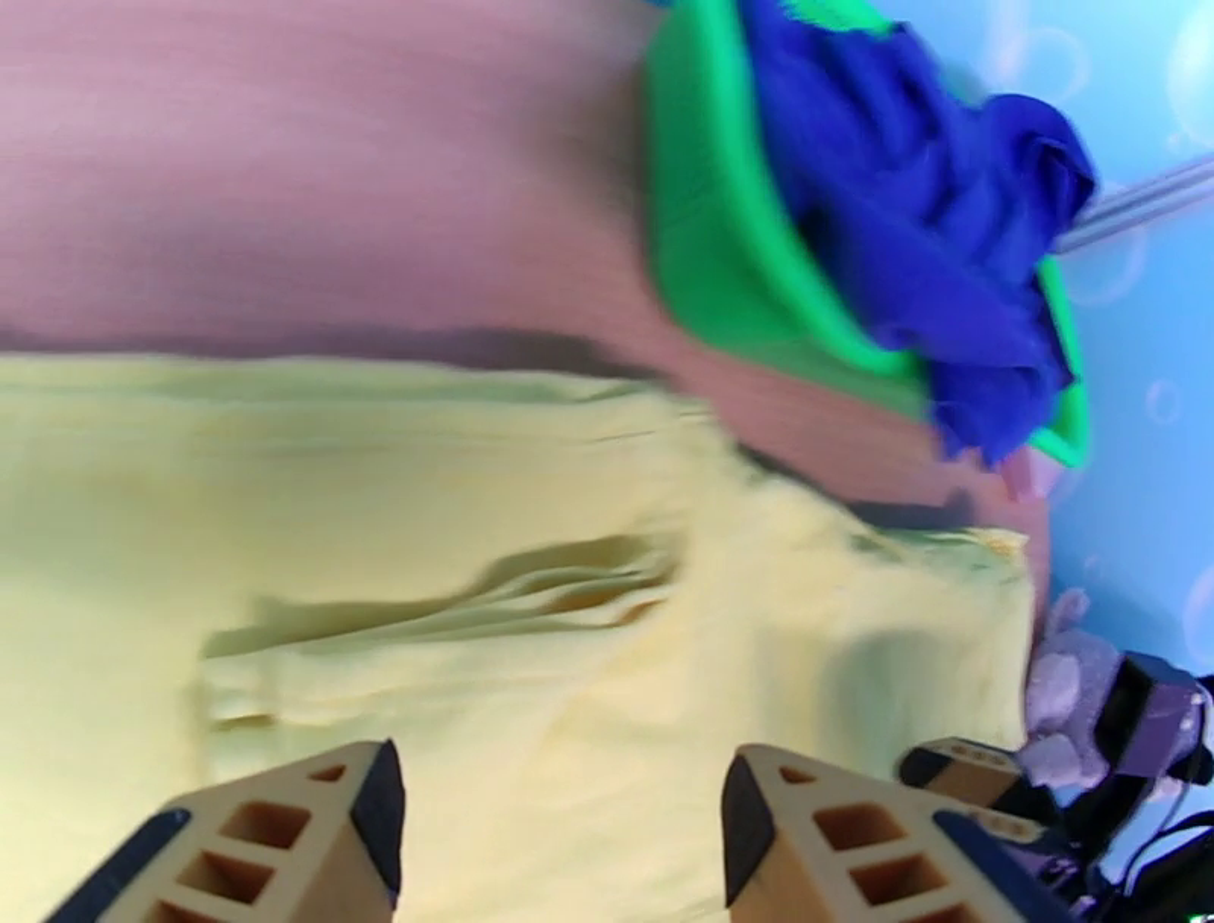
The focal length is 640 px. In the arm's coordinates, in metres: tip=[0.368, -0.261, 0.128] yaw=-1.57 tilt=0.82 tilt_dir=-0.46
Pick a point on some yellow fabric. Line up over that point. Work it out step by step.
Yellow fabric: at (537, 579)
Going straight down, the gripper lands at: (416, 692)
Gap right in the image ≈ 0.042 m
Gap up in the image ≈ 0.039 m
Image right, in the arm's axes = (cos(yaw), sin(yaw)) = (cos(-1.57), sin(-1.57)) = (0.001, -1.000)
Image up, in the arm's axes = (-sin(yaw), cos(yaw)) = (1.000, 0.001)
Move = gap right · image right + gap up · image up = 0.042 · (0.001, -1.000) + 0.039 · (1.000, 0.001) = (0.039, -0.042) m
New position = tip + move = (0.368, -0.261) + (0.039, -0.042) = (0.407, -0.303) m
Distance to move = √(0.039² + (-0.042)²) = 0.057 m
Lined up already (within 0.02 m)? 0.057 ≥ 0.02, so no
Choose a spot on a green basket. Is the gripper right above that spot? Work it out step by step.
Green basket: at (739, 280)
Going straight down, the gripper lands at: (416, 692)
Gap right in the image ≈ 0.094 m
Gap up in the image ≈ 0.141 m
Image right, in the arm's axes = (cos(yaw), sin(yaw)) = (cos(-1.57), sin(-1.57)) = (0.001, -1.000)
Image up, in the arm's axes = (-sin(yaw), cos(yaw)) = (1.000, 0.001)
Move = gap right · image right + gap up · image up = 0.094 · (0.001, -1.000) + 0.141 · (1.000, 0.001) = (0.141, -0.094) m
New position = tip + move = (0.368, -0.261) + (0.141, -0.094) = (0.509, -0.355) m
Distance to move = √(0.141² + (-0.094)²) = 0.169 m
Lined up (within 0.02 m)? 0.169 ≥ 0.02, so no
